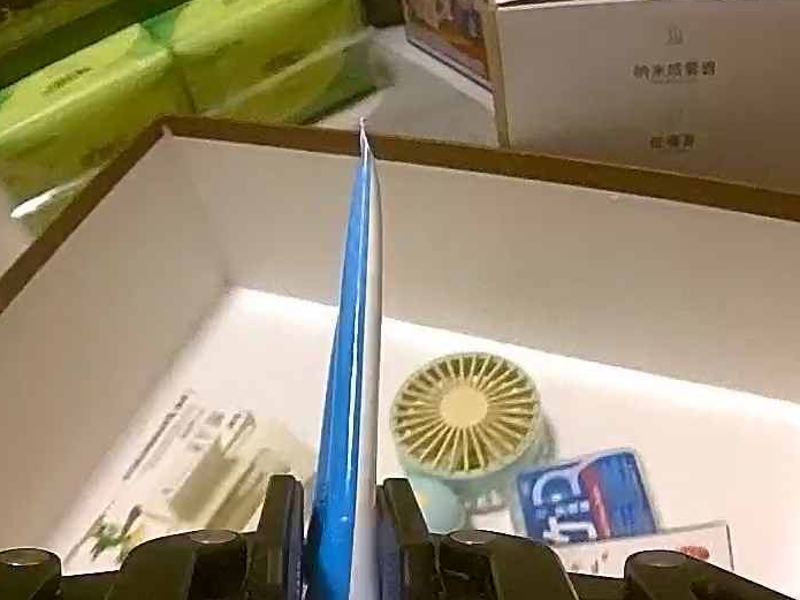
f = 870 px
(1) Does the fan at 470,412 fit in 10 centimeters of space side to side?
Solution: yes
(2) For the storage box at 662,23 and the fan at 470,412, whose distance to the camera is larger?
Solution: fan
(3) Kindly provide the distance between the storage box at 662,23 and the fan at 470,412. [cm] Leave out the unit.
Solution: 16.8
